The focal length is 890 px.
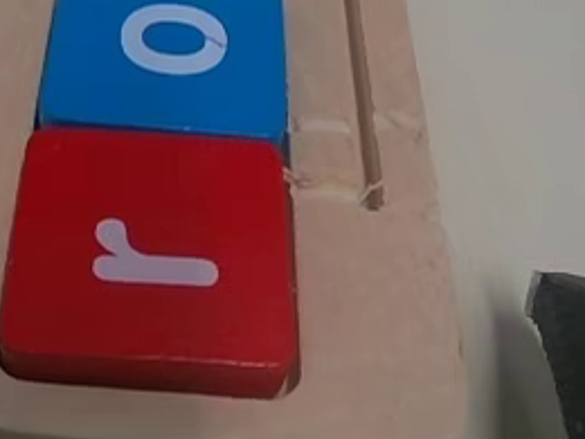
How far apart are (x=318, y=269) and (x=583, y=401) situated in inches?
1.23

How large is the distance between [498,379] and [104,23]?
67 mm

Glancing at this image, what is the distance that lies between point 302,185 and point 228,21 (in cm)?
2.6

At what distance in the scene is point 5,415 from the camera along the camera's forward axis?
0.289 ft

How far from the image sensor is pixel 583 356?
0.314ft

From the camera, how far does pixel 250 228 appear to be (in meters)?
0.10

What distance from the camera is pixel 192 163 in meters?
0.10

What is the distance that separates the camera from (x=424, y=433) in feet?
0.32

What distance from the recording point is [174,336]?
92mm

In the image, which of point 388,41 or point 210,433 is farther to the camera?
point 388,41

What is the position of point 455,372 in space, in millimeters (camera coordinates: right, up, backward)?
(18, -17, -102)

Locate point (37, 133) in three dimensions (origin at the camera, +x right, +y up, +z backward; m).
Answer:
(-0.031, 0.010, -0.104)

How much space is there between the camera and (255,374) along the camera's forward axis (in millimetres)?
92

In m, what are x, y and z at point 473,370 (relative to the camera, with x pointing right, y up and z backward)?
(0.021, -0.018, -0.108)

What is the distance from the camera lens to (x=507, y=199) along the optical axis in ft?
0.41

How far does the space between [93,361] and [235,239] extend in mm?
21

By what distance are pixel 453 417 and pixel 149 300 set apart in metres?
0.04

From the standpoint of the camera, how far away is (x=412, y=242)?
0.363 feet

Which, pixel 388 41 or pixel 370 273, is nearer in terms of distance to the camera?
pixel 370 273

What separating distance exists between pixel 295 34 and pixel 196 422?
6.1cm
